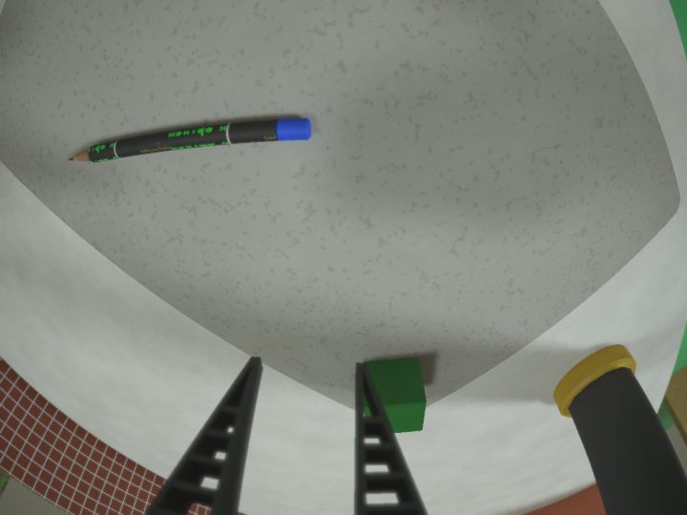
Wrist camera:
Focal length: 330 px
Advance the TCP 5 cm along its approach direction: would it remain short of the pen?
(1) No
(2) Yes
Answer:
2
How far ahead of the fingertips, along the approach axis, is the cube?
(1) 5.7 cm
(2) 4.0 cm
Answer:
1
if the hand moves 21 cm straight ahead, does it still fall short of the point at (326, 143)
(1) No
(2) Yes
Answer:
1
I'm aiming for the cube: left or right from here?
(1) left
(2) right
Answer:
2
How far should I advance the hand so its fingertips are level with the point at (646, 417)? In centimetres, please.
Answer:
0.9 cm
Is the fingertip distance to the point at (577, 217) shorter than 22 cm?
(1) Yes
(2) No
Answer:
1
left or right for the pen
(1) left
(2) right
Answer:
1
